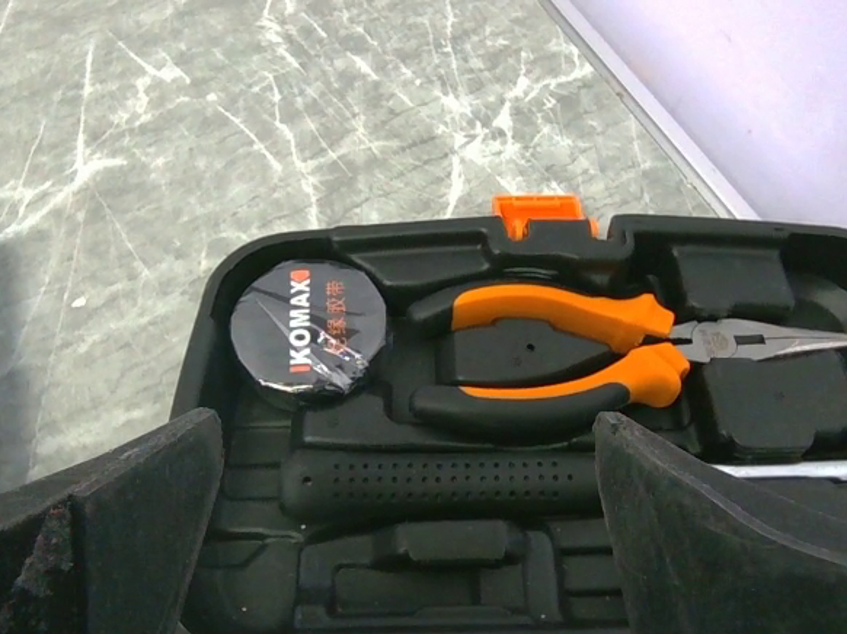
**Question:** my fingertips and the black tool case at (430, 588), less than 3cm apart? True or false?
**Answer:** False.

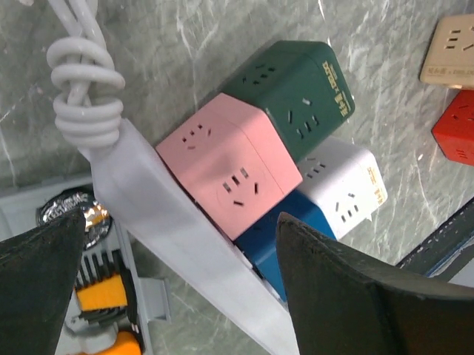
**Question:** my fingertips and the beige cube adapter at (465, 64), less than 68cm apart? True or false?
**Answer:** True.

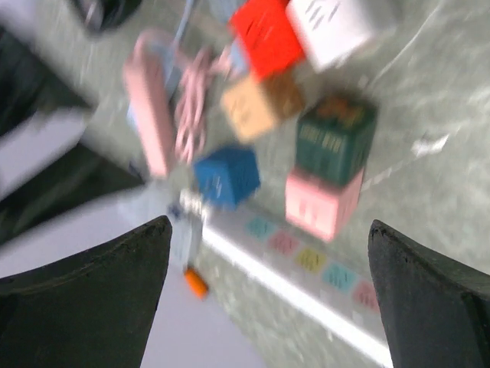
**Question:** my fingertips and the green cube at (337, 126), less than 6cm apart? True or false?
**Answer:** False.

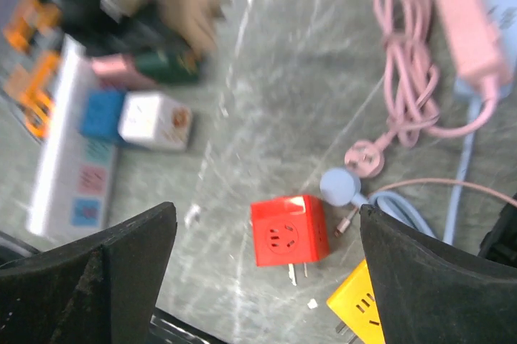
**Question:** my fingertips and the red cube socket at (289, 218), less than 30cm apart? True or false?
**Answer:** True.

